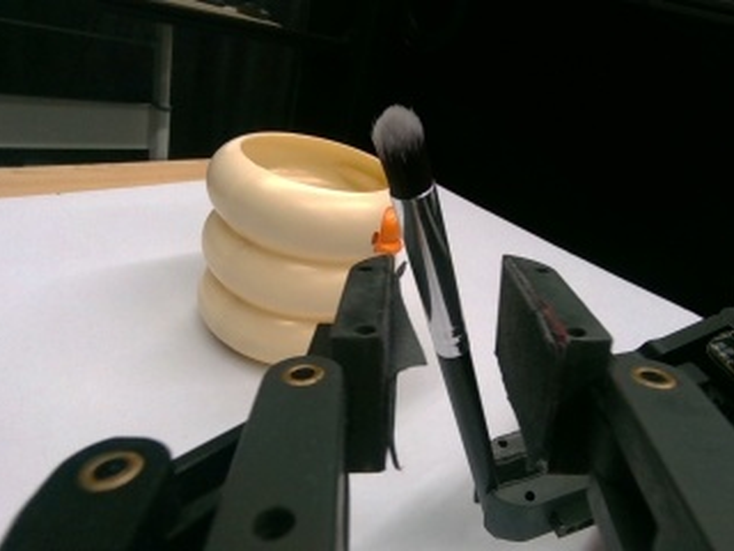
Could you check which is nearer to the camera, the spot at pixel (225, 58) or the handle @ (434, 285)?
The handle @ (434, 285).

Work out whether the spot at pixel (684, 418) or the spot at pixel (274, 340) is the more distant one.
The spot at pixel (274, 340).

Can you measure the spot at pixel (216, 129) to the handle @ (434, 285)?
1927 mm.

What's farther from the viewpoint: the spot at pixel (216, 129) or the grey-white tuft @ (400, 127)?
The spot at pixel (216, 129).

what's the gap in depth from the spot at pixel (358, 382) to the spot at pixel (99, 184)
365 mm.

